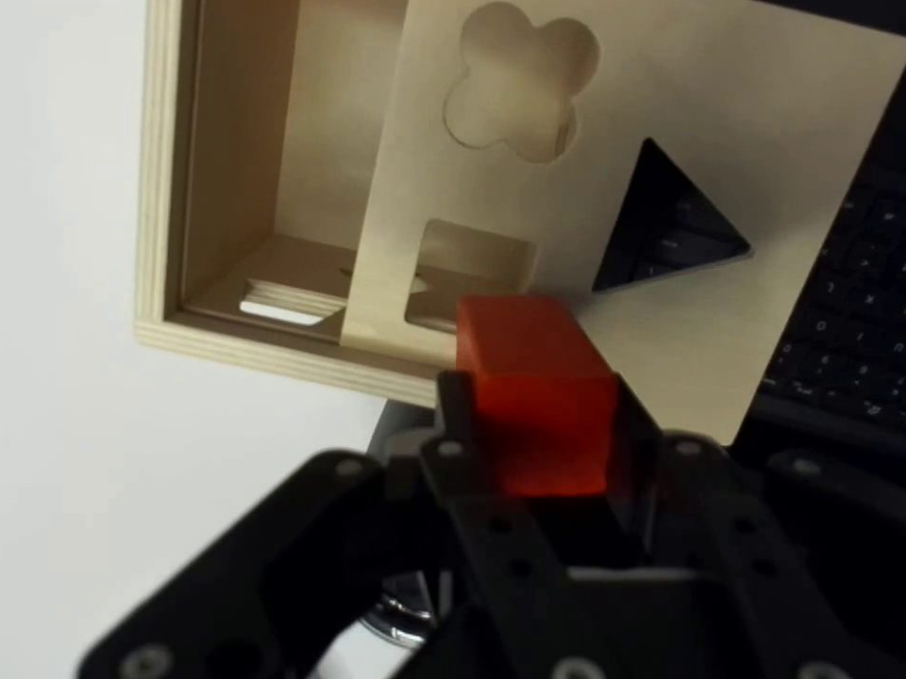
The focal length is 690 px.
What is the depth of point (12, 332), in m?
0.384
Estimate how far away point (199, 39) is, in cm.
21.0
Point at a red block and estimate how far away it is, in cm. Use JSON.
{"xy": [540, 371], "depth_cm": 15.1}
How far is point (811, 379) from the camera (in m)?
0.337
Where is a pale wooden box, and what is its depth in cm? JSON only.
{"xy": [339, 208], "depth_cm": 33.5}
